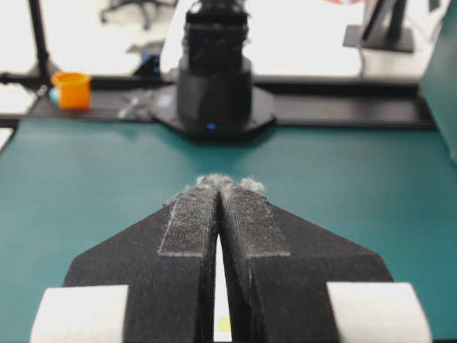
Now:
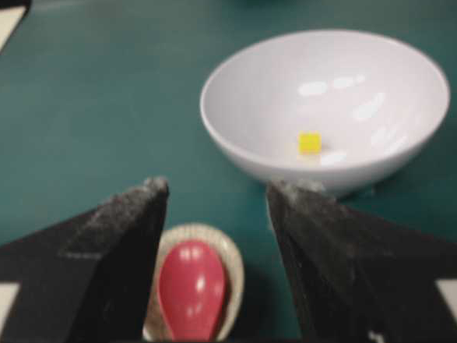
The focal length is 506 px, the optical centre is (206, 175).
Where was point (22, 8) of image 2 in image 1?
[8, 132]
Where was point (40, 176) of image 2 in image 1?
[2, 308]
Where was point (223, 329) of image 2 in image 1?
out of view
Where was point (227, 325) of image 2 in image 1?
out of view
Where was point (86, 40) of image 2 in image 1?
[61, 177]
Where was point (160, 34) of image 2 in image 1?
[125, 183]
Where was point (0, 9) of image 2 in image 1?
out of view
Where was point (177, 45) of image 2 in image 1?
[137, 198]
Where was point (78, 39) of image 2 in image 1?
[54, 174]
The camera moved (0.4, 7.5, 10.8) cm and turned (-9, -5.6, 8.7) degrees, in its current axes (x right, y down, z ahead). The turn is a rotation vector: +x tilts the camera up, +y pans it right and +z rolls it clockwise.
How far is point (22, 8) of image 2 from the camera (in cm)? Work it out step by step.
In image 1: (8, 132)
Lens distortion: small
Without the rotation = (8, 132) rotated by (9, 5.6, -8.7) degrees = (49, 80)
Shift in y = 80 − 8 = 72 px
Pixels from centre = 80 − 175 = -95 px
Depth = (focal length × move down − pixels from centre × move ahead) / shift = (506 × 7.5 − (-95) × 10.8) / 72 = (3795 − (-1026)) / 72 = 4821 / 72 = 67.0 cm
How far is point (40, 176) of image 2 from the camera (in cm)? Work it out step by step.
In image 1: (2, 308)
Lens distortion: small
Without the rotation = (2, 308) rotated by (9, 5.6, -8.7) degrees = (78, 247)
Shift in y = 247 − 176 = 71 px
Pixels from centre = 247 − 175 = 72 px
Depth = (focal length × move down − pixels from centre × move ahead) / shift = (506 × 7.5 − 72 × 10.8) / 71 = (3795 − 777.6) / 71 = 3017.4 / 71 = 42.5 cm
